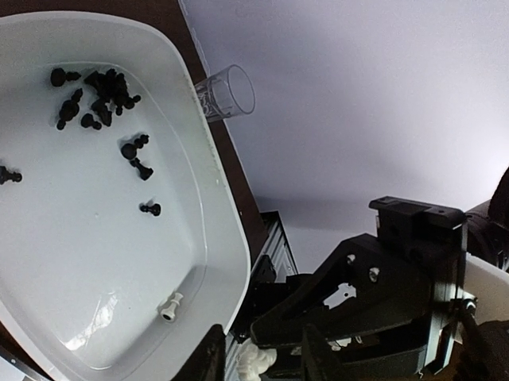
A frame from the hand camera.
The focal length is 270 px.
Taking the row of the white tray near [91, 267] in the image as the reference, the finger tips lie below it.
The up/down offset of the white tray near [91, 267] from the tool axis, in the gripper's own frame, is 7 centimetres down.
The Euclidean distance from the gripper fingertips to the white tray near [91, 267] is 22 centimetres.
